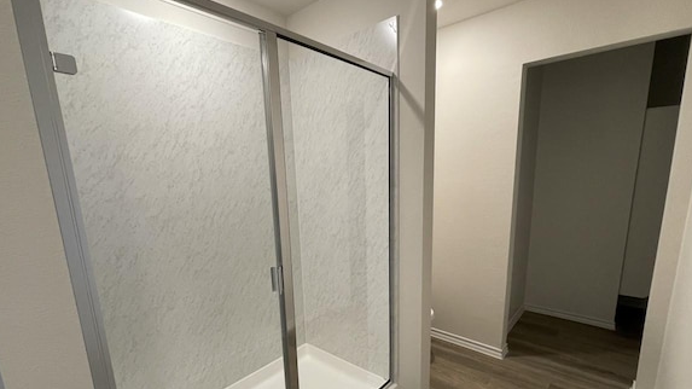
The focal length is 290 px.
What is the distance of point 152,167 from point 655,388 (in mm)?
3218

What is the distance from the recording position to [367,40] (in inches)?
70.9

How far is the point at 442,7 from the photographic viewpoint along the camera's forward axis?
2081mm

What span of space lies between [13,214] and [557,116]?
3487 mm

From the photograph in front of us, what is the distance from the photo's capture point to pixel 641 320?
2.73 metres

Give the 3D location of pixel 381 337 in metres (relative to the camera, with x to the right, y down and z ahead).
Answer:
(0.23, 0.96, 1.95)

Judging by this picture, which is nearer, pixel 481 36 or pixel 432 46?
pixel 432 46

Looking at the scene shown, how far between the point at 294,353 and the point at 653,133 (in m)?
3.21

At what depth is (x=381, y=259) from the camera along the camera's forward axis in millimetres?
1884

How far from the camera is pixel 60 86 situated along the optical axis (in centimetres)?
133

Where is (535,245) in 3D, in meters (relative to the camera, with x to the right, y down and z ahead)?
(1.89, 0.52, 3.00)

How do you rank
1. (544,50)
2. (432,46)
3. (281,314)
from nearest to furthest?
(281,314)
(432,46)
(544,50)

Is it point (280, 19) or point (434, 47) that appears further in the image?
point (280, 19)

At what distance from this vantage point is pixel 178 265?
5.72 ft

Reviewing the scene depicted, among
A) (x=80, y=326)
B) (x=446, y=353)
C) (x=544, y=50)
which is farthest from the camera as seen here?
(x=446, y=353)

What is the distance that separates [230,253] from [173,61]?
122cm

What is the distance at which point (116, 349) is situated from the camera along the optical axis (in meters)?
1.50

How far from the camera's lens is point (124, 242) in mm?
1545

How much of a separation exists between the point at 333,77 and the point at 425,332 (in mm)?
1724

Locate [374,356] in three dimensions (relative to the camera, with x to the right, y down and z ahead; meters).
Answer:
(0.19, 1.11, 1.99)

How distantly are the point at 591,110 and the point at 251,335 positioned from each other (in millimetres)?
3356

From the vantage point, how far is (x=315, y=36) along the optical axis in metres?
2.06
